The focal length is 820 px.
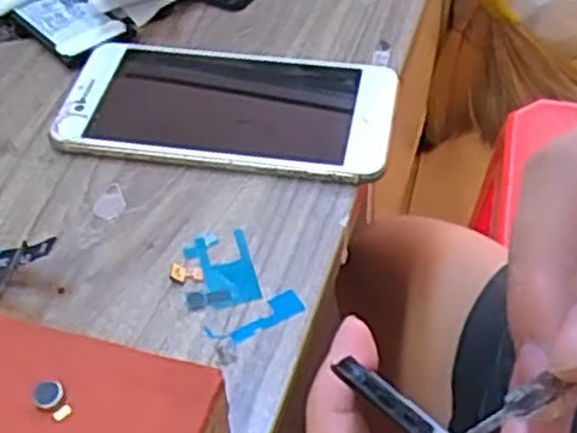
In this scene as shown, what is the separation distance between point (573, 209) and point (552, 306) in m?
0.023

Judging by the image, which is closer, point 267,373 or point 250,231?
point 267,373

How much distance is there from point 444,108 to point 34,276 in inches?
46.57

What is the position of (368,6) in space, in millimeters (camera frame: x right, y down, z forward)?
(44, -116, 454)

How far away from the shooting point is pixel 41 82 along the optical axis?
0.419 metres

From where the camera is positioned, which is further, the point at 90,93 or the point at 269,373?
the point at 90,93

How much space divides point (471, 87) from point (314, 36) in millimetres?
1085

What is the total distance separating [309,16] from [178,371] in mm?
255

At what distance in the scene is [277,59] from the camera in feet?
1.362

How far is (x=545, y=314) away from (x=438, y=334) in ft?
1.275

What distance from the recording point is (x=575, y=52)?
164.7 cm

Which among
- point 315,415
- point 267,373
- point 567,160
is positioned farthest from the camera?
point 267,373

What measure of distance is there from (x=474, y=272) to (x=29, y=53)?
330 mm

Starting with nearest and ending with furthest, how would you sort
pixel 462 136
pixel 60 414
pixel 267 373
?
pixel 60 414
pixel 267 373
pixel 462 136

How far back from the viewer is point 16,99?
410 mm

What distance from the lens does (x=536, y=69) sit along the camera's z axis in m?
1.513

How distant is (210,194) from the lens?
1.179 feet

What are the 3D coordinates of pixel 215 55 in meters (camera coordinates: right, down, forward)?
(-0.036, -0.081, 0.412)

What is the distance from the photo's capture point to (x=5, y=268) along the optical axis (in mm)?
323

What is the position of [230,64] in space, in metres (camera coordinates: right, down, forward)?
(-0.029, -0.076, 0.413)

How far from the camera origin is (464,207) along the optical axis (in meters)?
1.530

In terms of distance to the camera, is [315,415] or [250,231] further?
[250,231]

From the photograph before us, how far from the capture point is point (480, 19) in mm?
1422
